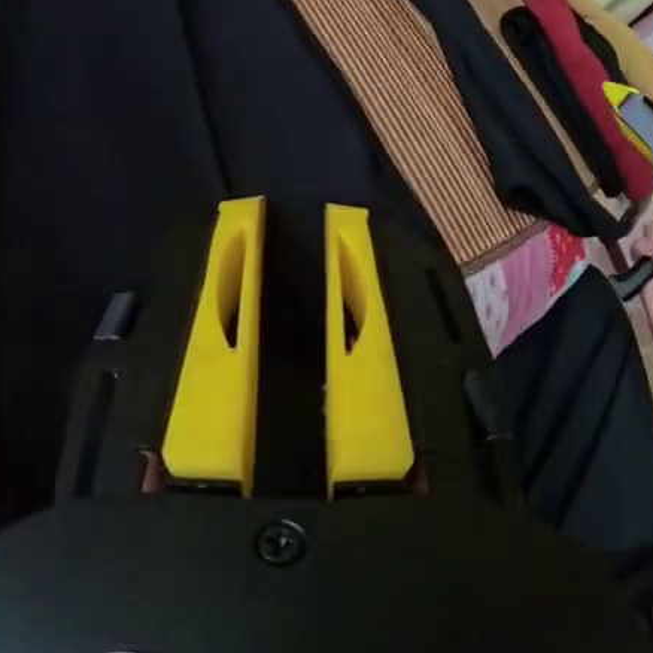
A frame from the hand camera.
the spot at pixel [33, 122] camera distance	126 mm
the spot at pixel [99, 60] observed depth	140 mm
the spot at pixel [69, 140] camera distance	132 mm
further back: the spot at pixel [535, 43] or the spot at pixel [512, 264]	The spot at pixel [535, 43]
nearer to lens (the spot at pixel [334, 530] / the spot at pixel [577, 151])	The spot at pixel [334, 530]
